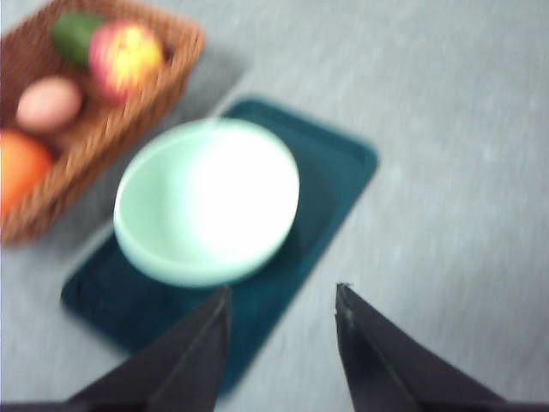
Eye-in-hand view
how far away is the spot at pixel [112, 270] from the spot at pixel [15, 189]
Use centimeters. Number only. -> 9.7
What is the depth value of the spot at pixel [317, 214]? Use centimeters. Number only. -> 33.4
For the log: distance between the spot at pixel [401, 84] and the spot at pixel [470, 155]? Use centimeters. Number only. -> 10.6
Is the spot at pixel [112, 270] less than 18cm out from the lens? Answer yes or no. -> No.
How far away from the viewer does the spot at pixel [15, 189] sit? Use centimeters. Number only. -> 30.4
Verify: the spot at pixel [315, 187] has smaller depth from the camera than the spot at pixel [401, 84]. Answer yes or no. -> Yes.
How far back from the lens is the spot at pixel [467, 98]? Use centimeters. Number only. -> 39.3
